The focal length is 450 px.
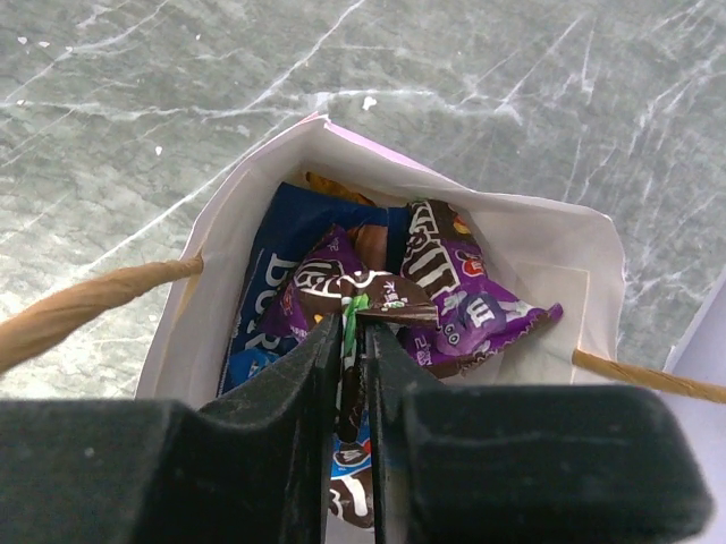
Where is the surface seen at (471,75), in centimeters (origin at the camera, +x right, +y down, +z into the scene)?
(7.2, -14.0, 32.0)

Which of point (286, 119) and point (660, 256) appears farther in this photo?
point (660, 256)

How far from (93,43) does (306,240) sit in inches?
7.91

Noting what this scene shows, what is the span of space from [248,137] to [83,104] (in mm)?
99

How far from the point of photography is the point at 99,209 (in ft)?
0.910

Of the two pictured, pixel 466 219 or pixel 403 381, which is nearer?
pixel 403 381

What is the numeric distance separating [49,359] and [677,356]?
506 mm

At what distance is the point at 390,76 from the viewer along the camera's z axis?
308mm

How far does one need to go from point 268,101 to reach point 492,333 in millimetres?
221

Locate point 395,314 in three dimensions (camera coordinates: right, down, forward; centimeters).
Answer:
(0.7, 1.4, 13.7)

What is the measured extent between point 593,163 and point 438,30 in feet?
0.523

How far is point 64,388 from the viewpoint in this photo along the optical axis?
28.5cm

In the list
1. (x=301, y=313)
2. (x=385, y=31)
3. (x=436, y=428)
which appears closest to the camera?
(x=436, y=428)

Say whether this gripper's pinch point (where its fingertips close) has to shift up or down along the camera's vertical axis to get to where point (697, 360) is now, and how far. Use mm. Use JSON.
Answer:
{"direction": "down", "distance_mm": 71}

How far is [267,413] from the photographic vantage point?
0.071 m

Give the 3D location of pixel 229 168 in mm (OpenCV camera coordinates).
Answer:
(-93, -66, 291)

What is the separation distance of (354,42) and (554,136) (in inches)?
6.50

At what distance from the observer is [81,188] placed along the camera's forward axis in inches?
10.77

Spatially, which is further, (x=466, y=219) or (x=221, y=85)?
(x=221, y=85)

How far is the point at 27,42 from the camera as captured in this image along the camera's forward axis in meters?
0.259

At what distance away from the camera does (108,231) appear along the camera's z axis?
0.280 meters

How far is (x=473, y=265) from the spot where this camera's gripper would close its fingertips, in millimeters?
50

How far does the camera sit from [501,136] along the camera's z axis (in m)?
0.331

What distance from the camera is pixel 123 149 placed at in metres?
0.276

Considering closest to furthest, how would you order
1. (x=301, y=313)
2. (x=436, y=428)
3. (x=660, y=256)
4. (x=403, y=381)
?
(x=436, y=428)
(x=403, y=381)
(x=301, y=313)
(x=660, y=256)

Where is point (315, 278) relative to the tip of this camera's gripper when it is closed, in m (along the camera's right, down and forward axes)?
(-0.017, -0.013, 0.016)

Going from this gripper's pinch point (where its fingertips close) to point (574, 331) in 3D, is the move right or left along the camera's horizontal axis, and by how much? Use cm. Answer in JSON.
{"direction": "right", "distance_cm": 7.1}
